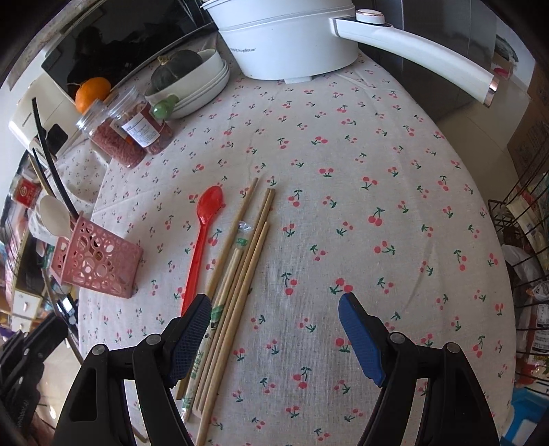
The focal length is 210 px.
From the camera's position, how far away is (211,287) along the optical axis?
179 millimetres

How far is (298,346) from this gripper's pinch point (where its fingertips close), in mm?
49

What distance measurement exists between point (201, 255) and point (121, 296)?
0.399ft

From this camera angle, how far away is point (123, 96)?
189mm

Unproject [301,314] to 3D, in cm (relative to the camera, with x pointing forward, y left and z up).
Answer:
(15.5, -2.0, -5.6)

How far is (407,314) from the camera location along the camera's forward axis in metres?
0.13

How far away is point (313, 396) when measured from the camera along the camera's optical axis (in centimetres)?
12.8

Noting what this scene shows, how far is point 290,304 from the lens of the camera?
159mm

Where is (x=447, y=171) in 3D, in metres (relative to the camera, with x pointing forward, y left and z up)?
(0.155, -0.175, 0.072)

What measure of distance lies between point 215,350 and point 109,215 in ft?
0.96

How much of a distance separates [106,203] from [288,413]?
0.42 metres

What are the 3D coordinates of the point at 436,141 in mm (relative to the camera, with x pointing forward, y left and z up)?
(169, -182, 113)

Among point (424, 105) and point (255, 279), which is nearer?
point (255, 279)

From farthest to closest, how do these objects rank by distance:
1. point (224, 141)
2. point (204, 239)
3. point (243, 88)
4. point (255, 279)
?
point (243, 88), point (224, 141), point (204, 239), point (255, 279)

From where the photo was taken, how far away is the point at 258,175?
0.698 ft

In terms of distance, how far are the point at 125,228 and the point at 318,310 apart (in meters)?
0.28

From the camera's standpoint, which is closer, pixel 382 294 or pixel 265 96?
pixel 382 294

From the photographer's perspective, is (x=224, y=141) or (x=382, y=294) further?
(x=224, y=141)

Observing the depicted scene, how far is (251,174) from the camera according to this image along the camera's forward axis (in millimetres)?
216

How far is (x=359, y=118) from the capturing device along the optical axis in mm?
205

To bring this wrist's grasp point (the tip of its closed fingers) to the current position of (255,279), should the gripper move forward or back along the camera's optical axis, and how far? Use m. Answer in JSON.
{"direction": "forward", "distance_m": 0.045}

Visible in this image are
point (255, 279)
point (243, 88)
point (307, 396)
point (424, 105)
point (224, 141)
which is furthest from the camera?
point (424, 105)

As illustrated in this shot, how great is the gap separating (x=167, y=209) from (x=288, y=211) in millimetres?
152

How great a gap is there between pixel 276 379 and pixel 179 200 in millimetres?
216

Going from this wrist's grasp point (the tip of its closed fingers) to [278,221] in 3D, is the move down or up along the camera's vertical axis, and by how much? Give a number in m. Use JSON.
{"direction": "up", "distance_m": 0.054}

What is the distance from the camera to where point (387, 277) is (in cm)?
14.5

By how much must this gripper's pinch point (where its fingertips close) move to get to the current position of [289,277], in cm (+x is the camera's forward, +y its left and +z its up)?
(3.9, -0.9, 0.8)
